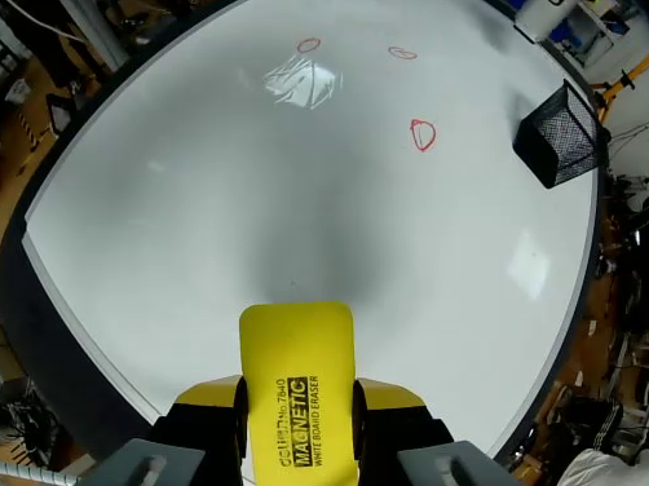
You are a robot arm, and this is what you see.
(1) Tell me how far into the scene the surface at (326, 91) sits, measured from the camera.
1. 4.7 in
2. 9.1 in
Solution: 2
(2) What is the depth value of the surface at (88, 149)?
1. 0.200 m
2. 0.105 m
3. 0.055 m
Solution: 1
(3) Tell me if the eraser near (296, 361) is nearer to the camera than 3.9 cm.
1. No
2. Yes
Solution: 1
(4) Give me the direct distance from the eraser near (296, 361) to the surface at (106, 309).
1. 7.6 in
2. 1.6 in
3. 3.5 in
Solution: 1
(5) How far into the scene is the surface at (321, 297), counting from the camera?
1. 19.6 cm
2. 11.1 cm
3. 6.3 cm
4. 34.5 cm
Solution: 1
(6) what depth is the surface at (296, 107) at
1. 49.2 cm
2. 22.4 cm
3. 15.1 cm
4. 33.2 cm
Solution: 2
